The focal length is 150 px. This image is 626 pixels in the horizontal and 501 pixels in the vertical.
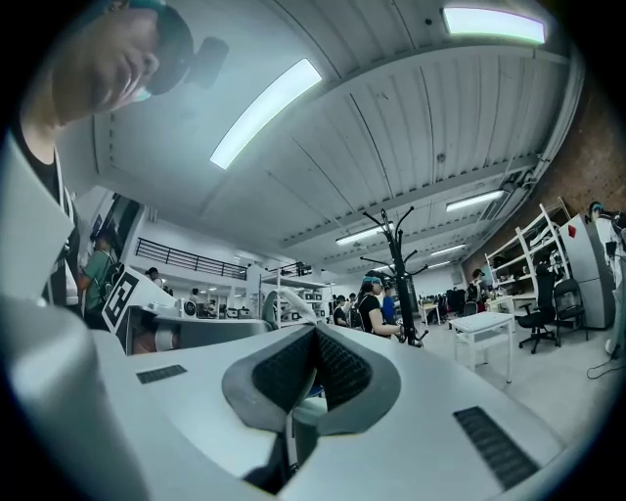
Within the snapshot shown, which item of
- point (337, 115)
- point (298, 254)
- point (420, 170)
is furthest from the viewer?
point (298, 254)

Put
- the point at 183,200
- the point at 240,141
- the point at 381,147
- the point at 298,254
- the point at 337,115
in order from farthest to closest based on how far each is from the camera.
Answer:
1. the point at 298,254
2. the point at 183,200
3. the point at 381,147
4. the point at 337,115
5. the point at 240,141

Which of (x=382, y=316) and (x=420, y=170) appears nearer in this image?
(x=382, y=316)

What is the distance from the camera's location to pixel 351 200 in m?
2.419

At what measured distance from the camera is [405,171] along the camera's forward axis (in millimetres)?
1814

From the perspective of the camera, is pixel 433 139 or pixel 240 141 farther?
pixel 433 139

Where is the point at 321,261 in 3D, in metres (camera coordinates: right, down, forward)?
(0.201, 0.351, 4.651)

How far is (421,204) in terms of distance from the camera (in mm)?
2237

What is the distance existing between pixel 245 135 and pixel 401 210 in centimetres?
270.1

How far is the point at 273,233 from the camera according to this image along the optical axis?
3.353 m

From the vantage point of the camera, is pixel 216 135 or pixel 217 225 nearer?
pixel 216 135

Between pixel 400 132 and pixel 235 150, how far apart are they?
176.3 centimetres

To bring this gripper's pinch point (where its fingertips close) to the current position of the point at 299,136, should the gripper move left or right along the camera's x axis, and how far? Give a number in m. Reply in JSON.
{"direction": "left", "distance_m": 0.159}

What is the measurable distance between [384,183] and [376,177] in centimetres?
21.6

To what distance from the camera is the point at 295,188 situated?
83.57 inches

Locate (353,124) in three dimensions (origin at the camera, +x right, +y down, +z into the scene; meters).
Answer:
(0.407, -1.330, 1.254)

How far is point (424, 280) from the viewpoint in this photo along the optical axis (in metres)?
4.989

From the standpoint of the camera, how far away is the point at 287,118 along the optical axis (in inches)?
41.55

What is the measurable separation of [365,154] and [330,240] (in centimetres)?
228.0

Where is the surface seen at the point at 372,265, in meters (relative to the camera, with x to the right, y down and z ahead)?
(2.018, 0.528, 5.000)

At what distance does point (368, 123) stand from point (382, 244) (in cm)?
338.6

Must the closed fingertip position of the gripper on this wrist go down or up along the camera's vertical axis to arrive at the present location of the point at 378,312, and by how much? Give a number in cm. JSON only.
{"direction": "down", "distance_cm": 49.5}

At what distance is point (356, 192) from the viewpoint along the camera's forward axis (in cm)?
224.8

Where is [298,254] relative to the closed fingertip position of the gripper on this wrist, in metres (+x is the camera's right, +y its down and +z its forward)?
(-0.455, 0.068, 4.087)

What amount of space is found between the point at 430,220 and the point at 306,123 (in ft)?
11.378

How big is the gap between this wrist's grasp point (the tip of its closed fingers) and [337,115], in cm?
178.2

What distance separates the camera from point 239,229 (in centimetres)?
307.8
